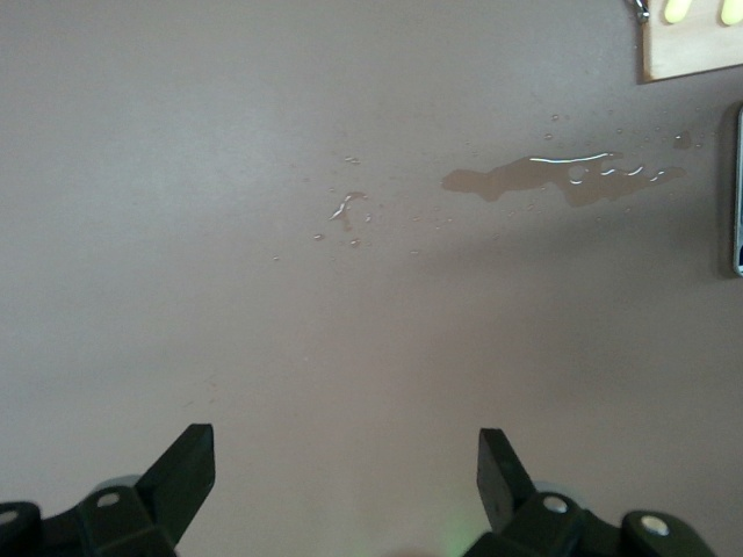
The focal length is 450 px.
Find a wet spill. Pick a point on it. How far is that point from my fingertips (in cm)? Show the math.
Where the fingertips would meet: at (346, 453), depth ≈ 16.4 cm
Wet spill: at (557, 178), depth ≈ 51.2 cm
Ahead = object depth - fingertip depth = 51.2 - 16.4 = 34.8 cm
Right of the fingertips ≈ 21.9 cm
Down from the fingertips ≈ -18.3 cm
Total distance = sqrt(ahead^2 + right^2 + down^2) = sqrt(34.8^2 + 21.9^2 + (-18.3)^2) = 45.0 cm
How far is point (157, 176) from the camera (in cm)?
51.0
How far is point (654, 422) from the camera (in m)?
0.60
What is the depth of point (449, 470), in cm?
62.0
